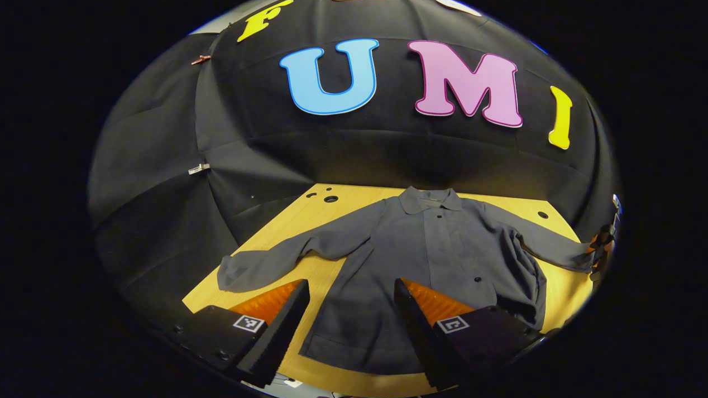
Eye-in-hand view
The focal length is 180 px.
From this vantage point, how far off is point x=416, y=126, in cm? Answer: Estimated at 47.8cm.
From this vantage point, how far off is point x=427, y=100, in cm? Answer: Estimated at 40.4cm.
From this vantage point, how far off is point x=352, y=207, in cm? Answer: Estimated at 55.9cm.
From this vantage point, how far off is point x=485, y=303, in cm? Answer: Estimated at 18.6cm.
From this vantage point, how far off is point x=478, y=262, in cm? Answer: Estimated at 28.1cm.
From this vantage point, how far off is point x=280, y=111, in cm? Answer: Estimated at 54.8cm.
